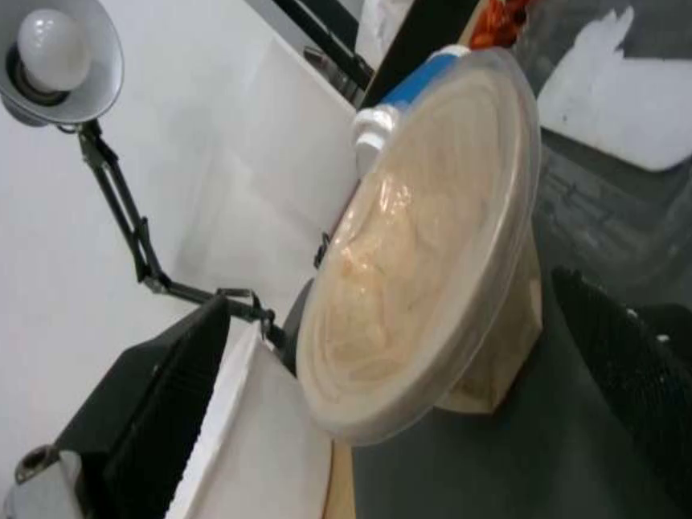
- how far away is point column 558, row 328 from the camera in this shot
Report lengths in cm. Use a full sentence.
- The camera is separated from point column 558, row 328 by 16.0 centimeters.
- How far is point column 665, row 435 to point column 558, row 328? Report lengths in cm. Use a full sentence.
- A straight line from point column 665, row 435 to point column 558, row 328 would be 8.6 centimeters long.
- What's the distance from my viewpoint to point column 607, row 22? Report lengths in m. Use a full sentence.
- Point column 607, row 22 is at a depth of 0.210 meters.
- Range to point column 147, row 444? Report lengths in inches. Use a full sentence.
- The camera sees point column 147, row 444 at a depth of 3.1 inches.
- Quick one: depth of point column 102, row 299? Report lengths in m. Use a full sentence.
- Seen from the camera, point column 102, row 299 lies at a depth of 0.740 meters.
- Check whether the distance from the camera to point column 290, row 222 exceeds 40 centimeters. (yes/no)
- yes
